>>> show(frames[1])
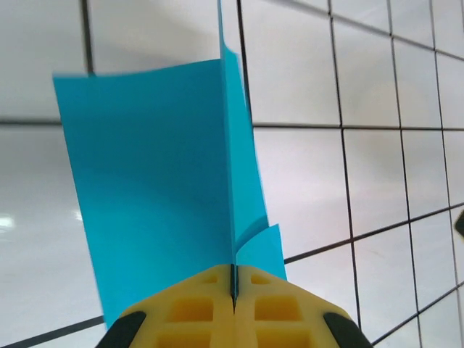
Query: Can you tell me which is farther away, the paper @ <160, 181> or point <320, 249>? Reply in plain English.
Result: Looking at the paper @ <160, 181> and point <320, 249>, the one further back is point <320, 249>.
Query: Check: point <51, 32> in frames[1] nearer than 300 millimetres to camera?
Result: yes
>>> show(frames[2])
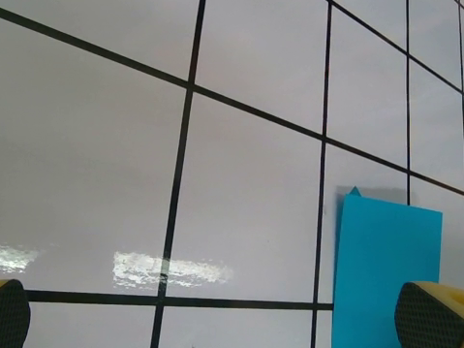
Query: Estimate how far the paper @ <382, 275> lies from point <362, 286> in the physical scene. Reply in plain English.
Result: The straight-line distance between point <362, 286> and the paper @ <382, 275> is 23 millimetres.
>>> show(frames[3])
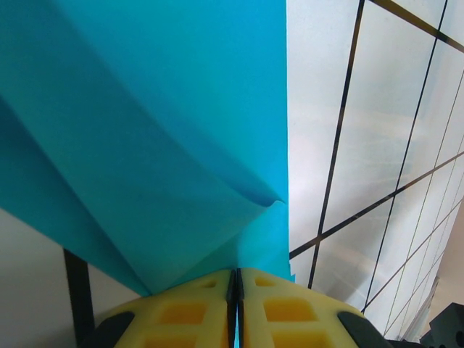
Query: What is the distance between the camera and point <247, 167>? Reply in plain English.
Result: Point <247, 167> is at a depth of 83 millimetres.
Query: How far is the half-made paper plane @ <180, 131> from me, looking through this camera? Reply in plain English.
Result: From the look of it, the half-made paper plane @ <180, 131> is 65 millimetres from the camera.
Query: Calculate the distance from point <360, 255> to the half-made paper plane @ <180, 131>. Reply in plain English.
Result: In the real scene, point <360, 255> and the half-made paper plane @ <180, 131> are separated by 165 millimetres, point to point.
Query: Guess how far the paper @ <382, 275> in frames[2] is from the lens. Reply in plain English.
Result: The z-distance from the camera to the paper @ <382, 275> in frames[2] is 264 millimetres.
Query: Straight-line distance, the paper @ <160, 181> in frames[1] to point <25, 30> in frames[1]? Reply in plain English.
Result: Between the paper @ <160, 181> in frames[1] and point <25, 30> in frames[1], the distance is 96 millimetres.
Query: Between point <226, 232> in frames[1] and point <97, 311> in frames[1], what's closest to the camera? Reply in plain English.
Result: Of point <226, 232> in frames[1] and point <97, 311> in frames[1], the camera is closer to point <97, 311> in frames[1].
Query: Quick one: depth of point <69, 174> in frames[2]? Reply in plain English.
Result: The depth at point <69, 174> in frames[2] is 146 millimetres.
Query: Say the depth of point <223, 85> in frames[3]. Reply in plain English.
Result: Point <223, 85> in frames[3] is at a depth of 70 millimetres.
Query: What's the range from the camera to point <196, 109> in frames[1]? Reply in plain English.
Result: Seen from the camera, point <196, 109> in frames[1] lies at a depth of 179 millimetres.
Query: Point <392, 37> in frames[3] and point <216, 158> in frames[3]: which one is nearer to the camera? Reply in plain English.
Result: Comparing point <392, 37> in frames[3] with point <216, 158> in frames[3], the nearer to the camera is point <216, 158> in frames[3].
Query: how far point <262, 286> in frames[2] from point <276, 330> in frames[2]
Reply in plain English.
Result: Between point <262, 286> in frames[2] and point <276, 330> in frames[2], the distance is 25 millimetres.
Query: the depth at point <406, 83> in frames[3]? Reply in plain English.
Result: The range from the camera to point <406, 83> in frames[3] is 153 millimetres.
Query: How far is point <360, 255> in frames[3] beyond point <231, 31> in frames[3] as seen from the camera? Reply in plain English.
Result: The camera's distance to point <360, 255> in frames[3] is greater than its distance to point <231, 31> in frames[3] by 117 millimetres.
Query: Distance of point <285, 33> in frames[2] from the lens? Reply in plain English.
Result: The depth of point <285, 33> in frames[2] is 232 millimetres.
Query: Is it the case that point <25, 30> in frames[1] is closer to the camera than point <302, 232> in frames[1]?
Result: yes
